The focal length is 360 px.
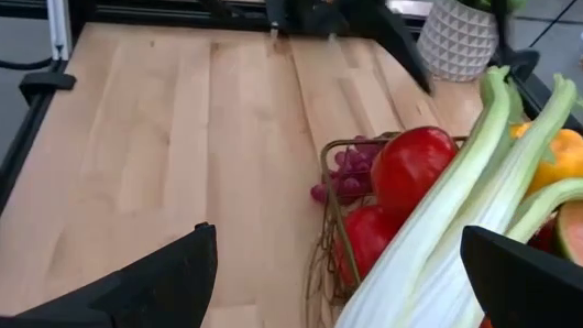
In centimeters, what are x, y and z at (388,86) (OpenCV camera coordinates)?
(16.2, -12.8, 58.7)

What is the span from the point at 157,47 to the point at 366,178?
0.402 meters

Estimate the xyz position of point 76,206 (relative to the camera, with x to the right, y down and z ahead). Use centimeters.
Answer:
(-22.0, 4.4, 37.5)

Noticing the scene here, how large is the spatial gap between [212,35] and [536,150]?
0.537 meters

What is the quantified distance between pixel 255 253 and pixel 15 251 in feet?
0.716

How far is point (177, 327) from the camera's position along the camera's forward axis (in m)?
0.080

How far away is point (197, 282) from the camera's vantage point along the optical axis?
0.090m

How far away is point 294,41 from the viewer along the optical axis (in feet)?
2.101

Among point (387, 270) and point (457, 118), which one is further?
point (457, 118)

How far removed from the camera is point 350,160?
39.3 centimetres

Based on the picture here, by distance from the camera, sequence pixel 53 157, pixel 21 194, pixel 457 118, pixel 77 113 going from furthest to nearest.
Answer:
pixel 457 118 > pixel 77 113 > pixel 53 157 > pixel 21 194

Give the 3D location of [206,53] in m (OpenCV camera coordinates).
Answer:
(-0.135, -0.176, 0.584)

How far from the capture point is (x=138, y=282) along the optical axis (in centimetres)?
7.0

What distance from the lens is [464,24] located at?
556mm

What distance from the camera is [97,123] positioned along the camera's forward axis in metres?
0.455

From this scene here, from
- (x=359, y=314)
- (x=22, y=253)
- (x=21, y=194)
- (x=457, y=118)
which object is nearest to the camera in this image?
(x=359, y=314)

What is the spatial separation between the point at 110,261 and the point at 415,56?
32.2 centimetres

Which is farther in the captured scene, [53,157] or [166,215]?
[53,157]

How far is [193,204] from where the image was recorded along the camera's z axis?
39.2 centimetres

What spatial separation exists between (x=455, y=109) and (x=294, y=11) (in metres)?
0.326

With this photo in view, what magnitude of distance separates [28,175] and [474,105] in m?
0.628

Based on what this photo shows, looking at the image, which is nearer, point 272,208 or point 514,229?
point 514,229

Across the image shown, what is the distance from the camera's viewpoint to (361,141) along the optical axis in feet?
1.333
